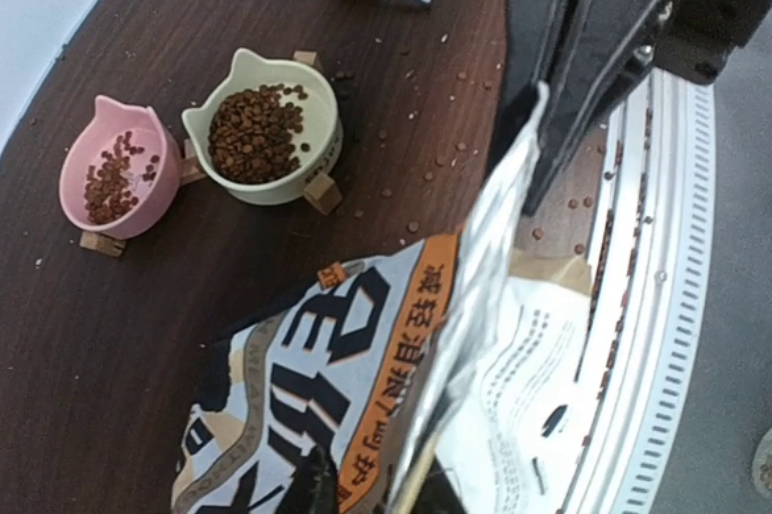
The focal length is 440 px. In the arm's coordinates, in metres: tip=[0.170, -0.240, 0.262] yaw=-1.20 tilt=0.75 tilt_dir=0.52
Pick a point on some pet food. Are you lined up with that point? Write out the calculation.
Pet food: at (256, 132)
Going straight down, the gripper lands at: (411, 401)
Gap right in the picture ≈ -0.125 m
Gap up in the picture ≈ 0.218 m
Picture right, in the arm's axes = (cos(yaw), sin(yaw)) = (cos(-1.20), sin(-1.20)) = (0.362, -0.932)
Picture up, in the arm's axes = (-sin(yaw), cos(yaw)) = (0.932, 0.362)
Move = gap right · picture right + gap up · picture up = -0.125 · (0.362, -0.932) + 0.218 · (0.932, 0.362) = (0.158, 0.195) m
New position = tip + move = (0.170, -0.240) + (0.158, 0.195) = (0.328, -0.045) m
Distance to move = √(0.158² + 0.195²) = 0.251 m
Lined up (within 0.02 m)? 0.251 ≥ 0.02, so no
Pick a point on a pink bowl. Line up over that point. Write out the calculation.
Pink bowl: at (78, 169)
Going straight down, the gripper lands at: (411, 401)
Gap right in the picture ≈ -0.327 m
Gap up in the picture ≈ 0.202 m
Picture right, in the arm's axes = (cos(yaw), sin(yaw)) = (cos(-1.20), sin(-1.20)) = (0.362, -0.932)
Picture up, in the arm's axes = (-sin(yaw), cos(yaw)) = (0.932, 0.362)
Move = gap right · picture right + gap up · picture up = -0.327 · (0.362, -0.932) + 0.202 · (0.932, 0.362) = (0.070, 0.378) m
New position = tip + move = (0.170, -0.240) + (0.070, 0.378) = (0.240, 0.138) m
Distance to move = √(0.070² + 0.378²) = 0.384 m
Lined up to begin with (within 0.02 m)? 0.384 ≥ 0.02, so no
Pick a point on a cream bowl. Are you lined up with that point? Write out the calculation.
Cream bowl: at (326, 140)
Going straight down, the gripper lands at: (411, 401)
Gap right in the picture ≈ -0.061 m
Gap up in the picture ≈ 0.199 m
Picture right, in the arm's axes = (cos(yaw), sin(yaw)) = (cos(-1.20), sin(-1.20)) = (0.362, -0.932)
Picture up, in the arm's axes = (-sin(yaw), cos(yaw)) = (0.932, 0.362)
Move = gap right · picture right + gap up · picture up = -0.061 · (0.362, -0.932) + 0.199 · (0.932, 0.362) = (0.163, 0.129) m
New position = tip + move = (0.170, -0.240) + (0.163, 0.129) = (0.333, -0.111) m
Distance to move = √(0.163² + 0.129²) = 0.208 m
Lined up (within 0.02 m)? 0.208 ≥ 0.02, so no
